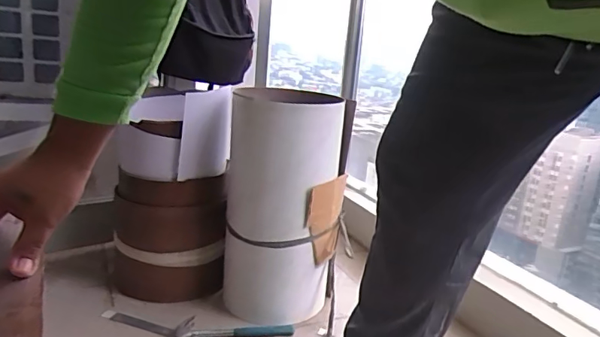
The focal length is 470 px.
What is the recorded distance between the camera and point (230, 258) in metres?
1.080

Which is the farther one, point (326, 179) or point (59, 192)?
point (326, 179)

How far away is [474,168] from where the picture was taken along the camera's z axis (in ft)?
1.935

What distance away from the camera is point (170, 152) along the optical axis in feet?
3.309

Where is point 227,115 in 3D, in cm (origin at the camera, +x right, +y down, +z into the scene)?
(-16.2, -11.8, 105.9)

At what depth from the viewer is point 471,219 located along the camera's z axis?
2.021 ft

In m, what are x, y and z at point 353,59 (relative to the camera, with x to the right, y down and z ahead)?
(0.176, -0.356, 1.555)

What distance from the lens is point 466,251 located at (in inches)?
25.30

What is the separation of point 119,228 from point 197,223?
7.82 inches

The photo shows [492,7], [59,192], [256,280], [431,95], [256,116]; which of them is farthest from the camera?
[256,280]

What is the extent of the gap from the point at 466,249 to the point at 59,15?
114.6 cm

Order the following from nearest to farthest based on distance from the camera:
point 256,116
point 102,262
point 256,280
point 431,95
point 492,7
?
point 492,7 → point 431,95 → point 256,116 → point 256,280 → point 102,262

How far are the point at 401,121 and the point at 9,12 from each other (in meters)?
1.292

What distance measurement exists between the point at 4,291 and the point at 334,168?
0.718 m

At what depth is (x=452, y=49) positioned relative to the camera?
56.8 cm

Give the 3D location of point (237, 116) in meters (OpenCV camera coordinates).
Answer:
(-0.128, -0.106, 0.979)

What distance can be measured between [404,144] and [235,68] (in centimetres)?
64.5

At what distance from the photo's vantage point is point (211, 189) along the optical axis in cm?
108.6

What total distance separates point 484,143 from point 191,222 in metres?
0.673

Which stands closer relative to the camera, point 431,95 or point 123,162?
point 431,95

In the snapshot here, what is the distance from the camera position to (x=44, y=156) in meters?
0.462

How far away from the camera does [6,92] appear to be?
1.253 metres

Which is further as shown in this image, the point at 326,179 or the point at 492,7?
the point at 326,179
